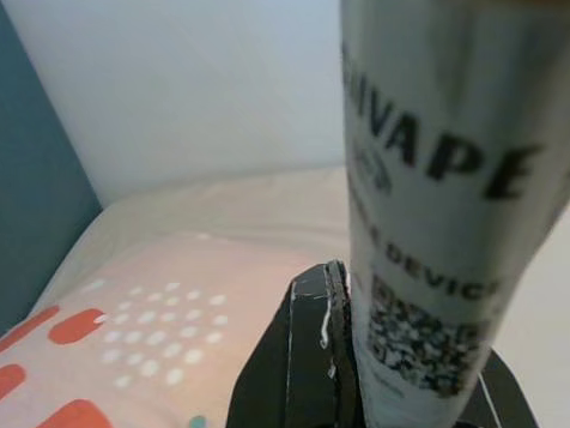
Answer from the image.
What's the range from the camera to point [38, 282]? 83.1 cm
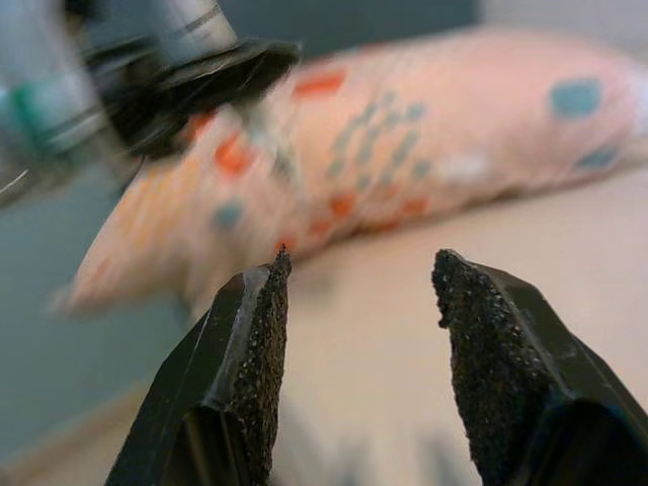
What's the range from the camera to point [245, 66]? 20.5 cm
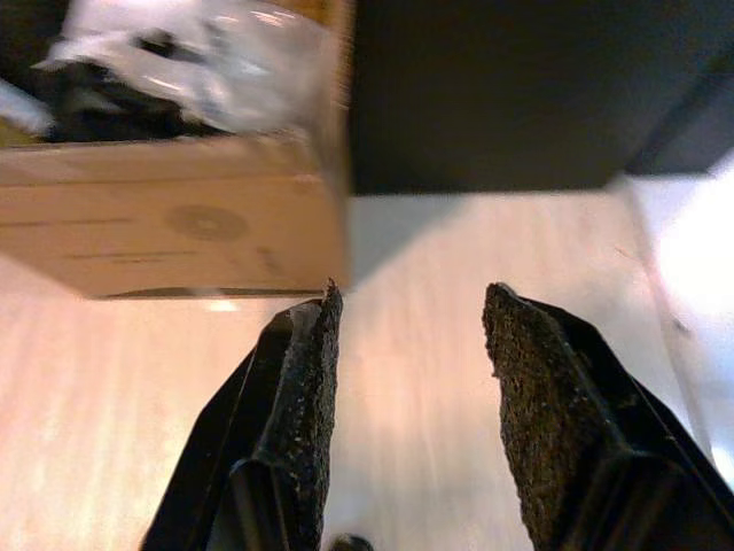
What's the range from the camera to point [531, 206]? 81.3 cm
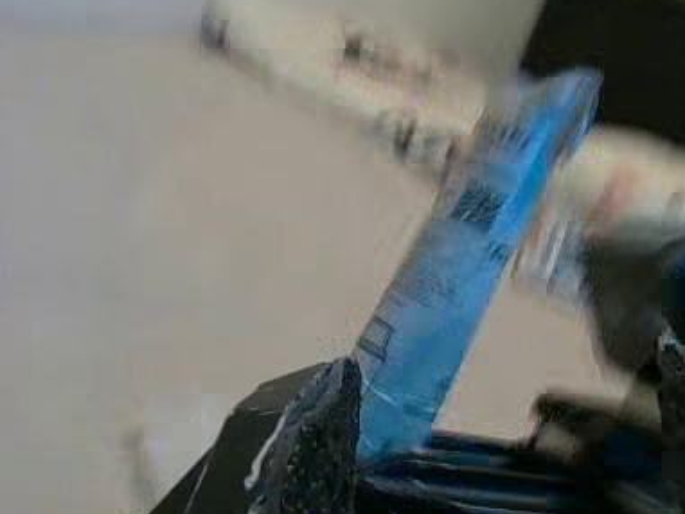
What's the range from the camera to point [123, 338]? 44.1 cm
